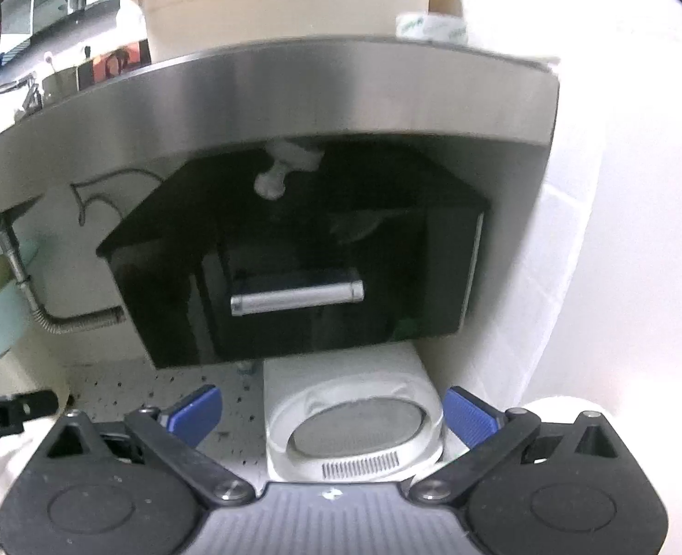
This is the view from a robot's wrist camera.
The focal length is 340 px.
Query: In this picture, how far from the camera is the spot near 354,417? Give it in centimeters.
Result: The spot near 354,417 lies at roughly 54.4 cm from the camera.
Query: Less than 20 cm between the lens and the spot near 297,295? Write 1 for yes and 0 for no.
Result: 0
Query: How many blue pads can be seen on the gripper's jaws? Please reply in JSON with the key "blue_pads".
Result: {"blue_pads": 2}
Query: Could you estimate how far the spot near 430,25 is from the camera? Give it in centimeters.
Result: The spot near 430,25 has a depth from the camera of 29.5 cm.
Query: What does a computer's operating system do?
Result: It manages the computer's hardware and lets other programs run on it.
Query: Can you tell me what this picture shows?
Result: A gripper with blue pads points toward a glossy black drawer unit under a curved metallic counter edge, with a white object with an oval grey panel on the speckled floor below and a ribbed pipe to the left.
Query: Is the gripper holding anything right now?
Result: No, its blue-padded jaws are open with nothing held between them.
